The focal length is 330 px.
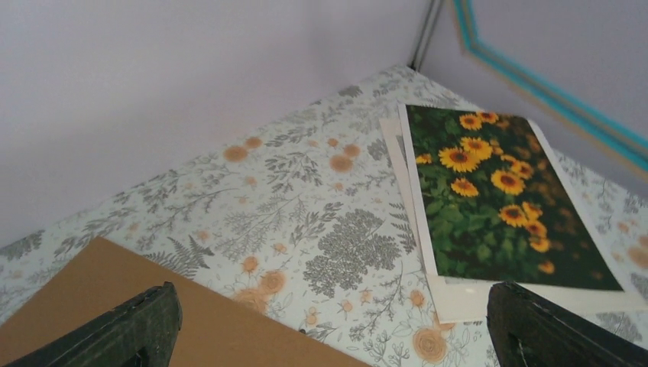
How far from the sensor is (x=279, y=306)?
0.402 metres

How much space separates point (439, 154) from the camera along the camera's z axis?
0.614 metres

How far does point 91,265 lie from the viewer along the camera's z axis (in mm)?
409

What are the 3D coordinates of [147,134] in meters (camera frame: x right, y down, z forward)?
(-0.251, -0.067, 0.465)

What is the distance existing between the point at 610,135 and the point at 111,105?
84.6cm

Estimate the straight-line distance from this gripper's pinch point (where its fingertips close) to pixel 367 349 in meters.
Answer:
0.327

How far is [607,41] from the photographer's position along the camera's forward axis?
0.573 m

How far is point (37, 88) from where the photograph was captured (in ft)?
1.120

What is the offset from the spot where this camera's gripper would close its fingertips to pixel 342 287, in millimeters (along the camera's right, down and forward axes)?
(20, 101, 330)

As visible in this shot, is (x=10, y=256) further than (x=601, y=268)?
No

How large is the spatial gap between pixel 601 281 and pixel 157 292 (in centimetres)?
59.0

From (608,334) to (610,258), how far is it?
580 mm

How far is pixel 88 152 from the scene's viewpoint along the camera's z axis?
42.0 centimetres

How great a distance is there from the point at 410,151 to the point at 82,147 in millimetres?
503

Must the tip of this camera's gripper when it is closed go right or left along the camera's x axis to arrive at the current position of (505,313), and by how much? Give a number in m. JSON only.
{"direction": "right", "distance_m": 0.045}

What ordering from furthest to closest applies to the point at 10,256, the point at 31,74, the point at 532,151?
the point at 532,151
the point at 10,256
the point at 31,74

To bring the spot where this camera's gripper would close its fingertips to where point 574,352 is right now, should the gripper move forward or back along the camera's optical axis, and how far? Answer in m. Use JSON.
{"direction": "back", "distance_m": 0.034}

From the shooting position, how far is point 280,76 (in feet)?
1.888

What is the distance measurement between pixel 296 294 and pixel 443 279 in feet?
0.652

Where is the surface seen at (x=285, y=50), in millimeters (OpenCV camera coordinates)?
(-66, -218, 548)

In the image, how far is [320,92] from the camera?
68.1 cm

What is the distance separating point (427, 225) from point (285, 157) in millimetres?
258

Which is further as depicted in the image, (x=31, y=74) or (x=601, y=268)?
(x=601, y=268)

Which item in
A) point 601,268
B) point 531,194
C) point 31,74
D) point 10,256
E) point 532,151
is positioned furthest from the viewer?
point 532,151

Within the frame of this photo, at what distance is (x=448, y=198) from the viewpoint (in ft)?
1.781

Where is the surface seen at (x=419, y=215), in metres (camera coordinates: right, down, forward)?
(0.146, 0.052, 0.512)

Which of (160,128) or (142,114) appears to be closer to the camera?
(142,114)
